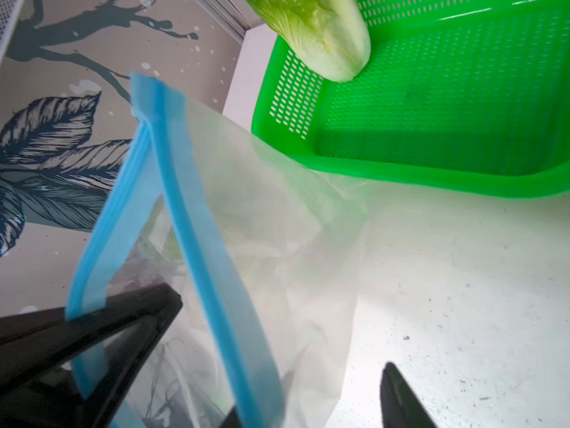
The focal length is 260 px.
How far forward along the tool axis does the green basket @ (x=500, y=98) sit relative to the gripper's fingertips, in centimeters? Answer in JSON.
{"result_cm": 24.8}
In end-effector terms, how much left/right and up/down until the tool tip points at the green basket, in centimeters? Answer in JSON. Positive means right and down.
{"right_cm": 18.9, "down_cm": -8.0}
